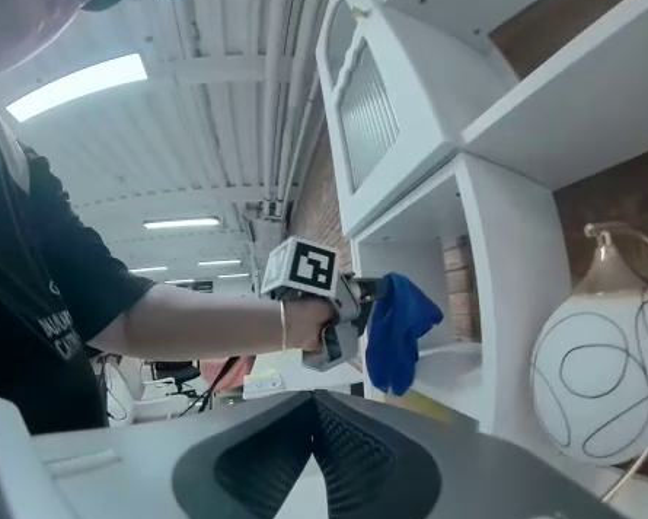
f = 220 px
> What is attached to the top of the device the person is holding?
A white cube with a black-and-white marker
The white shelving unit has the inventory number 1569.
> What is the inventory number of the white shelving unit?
The white shelving unit's inventory number is 1569.
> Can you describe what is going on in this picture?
A person in a dark T-shirt is holding a gripper-like device with a black-and-white marker cube on it, and a blue cloth hangs from its end beside a white shelving unit. A rounded white object with dark looping lines stands on the right, and the room behind has a white ceiling with bright lights. The dark jaws of another gripper show at the bottom.
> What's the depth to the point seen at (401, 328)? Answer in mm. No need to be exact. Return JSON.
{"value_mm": 293}
